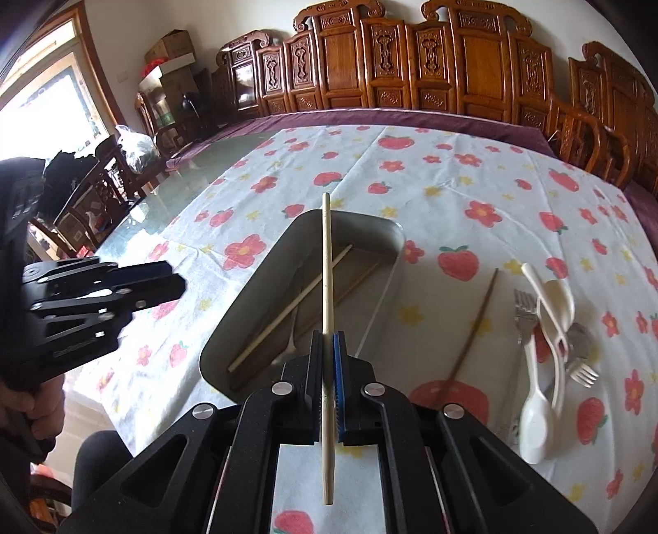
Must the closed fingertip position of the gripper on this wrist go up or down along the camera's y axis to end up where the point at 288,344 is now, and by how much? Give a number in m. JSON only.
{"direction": "down", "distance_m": 0.029}

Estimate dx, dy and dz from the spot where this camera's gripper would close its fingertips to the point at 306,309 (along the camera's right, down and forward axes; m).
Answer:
(-0.023, -0.003, 0.130)

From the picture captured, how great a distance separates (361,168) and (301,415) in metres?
0.426

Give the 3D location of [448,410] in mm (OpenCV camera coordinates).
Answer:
(38, 42, 66)

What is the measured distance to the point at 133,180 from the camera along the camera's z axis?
3.606 feet

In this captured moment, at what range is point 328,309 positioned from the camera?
0.131 metres

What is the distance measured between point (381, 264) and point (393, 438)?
229mm

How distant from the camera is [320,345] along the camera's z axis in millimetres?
110

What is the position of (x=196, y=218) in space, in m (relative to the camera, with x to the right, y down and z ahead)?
(-0.258, -0.115, 0.442)

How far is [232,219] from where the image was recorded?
0.402m

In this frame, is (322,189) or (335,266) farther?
(322,189)

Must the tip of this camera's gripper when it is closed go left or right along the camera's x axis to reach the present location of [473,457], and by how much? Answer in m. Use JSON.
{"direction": "right", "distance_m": 0.037}

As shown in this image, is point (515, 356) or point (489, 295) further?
point (489, 295)

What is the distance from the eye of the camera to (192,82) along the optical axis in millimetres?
1267

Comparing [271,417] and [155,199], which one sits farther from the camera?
[155,199]

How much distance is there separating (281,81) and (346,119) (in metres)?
0.615

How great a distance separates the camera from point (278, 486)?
0.504 feet

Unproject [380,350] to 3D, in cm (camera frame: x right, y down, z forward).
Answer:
(4.7, 6.5, 21.7)

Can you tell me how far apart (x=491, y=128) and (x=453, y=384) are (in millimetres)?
1014

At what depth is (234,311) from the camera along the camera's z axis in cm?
21.5

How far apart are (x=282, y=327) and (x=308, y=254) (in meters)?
0.099

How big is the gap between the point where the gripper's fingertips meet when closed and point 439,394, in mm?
121

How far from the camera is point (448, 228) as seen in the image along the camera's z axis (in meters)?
0.291

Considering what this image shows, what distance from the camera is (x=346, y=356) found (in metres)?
0.100

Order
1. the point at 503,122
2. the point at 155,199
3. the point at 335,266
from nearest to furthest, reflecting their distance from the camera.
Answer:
the point at 335,266 → the point at 155,199 → the point at 503,122

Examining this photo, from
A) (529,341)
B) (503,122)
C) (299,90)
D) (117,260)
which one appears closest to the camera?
(529,341)

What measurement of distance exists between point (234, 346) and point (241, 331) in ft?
0.052
